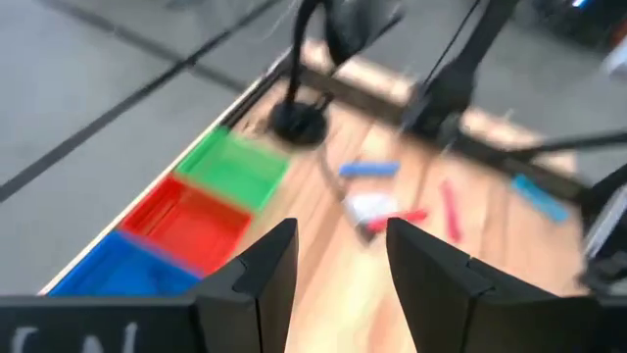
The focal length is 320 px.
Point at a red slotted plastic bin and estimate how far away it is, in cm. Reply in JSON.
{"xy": [183, 220], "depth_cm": 50.9}
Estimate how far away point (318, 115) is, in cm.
65.9
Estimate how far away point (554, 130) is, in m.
2.311
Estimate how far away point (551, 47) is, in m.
3.095
